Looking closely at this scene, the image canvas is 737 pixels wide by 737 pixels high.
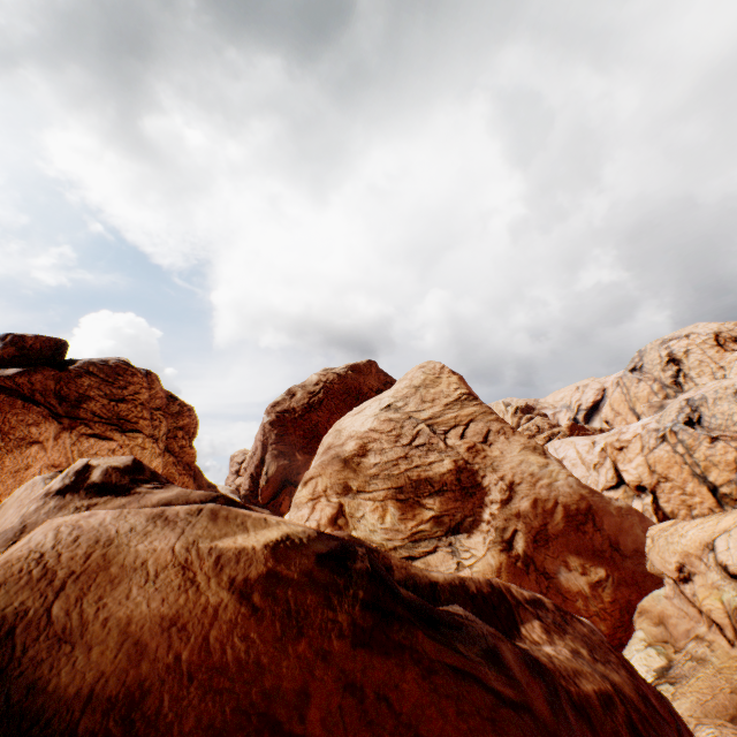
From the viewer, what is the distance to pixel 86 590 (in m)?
3.35

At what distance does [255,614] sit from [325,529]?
2699cm

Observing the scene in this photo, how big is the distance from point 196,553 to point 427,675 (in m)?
2.53

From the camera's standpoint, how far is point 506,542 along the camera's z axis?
84.0 ft

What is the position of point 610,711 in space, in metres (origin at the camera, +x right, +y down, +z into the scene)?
(3.84, 5.43, 5.84)

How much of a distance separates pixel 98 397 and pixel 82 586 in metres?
28.0

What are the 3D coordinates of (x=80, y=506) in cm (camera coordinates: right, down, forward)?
(-525, 250, 670)

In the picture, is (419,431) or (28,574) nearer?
(28,574)

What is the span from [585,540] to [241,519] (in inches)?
1107

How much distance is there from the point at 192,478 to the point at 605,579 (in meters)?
33.0

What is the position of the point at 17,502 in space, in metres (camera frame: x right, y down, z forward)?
(-7.49, 2.87, 7.88)

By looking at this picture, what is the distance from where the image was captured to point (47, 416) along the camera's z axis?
23.0 meters

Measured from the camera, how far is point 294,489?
164ft

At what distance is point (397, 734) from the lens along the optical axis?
3033 mm

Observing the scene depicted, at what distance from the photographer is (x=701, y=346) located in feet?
243

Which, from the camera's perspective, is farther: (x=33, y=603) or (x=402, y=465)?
(x=402, y=465)

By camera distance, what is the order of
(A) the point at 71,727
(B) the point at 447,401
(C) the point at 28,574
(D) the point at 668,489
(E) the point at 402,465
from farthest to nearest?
(D) the point at 668,489, (B) the point at 447,401, (E) the point at 402,465, (C) the point at 28,574, (A) the point at 71,727

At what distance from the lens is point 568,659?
6.78m

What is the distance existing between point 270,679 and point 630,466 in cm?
5318

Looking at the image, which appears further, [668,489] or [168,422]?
[668,489]

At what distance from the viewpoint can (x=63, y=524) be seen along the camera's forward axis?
13.3 feet

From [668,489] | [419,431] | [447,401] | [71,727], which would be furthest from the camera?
[668,489]

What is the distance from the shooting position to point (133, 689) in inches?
111
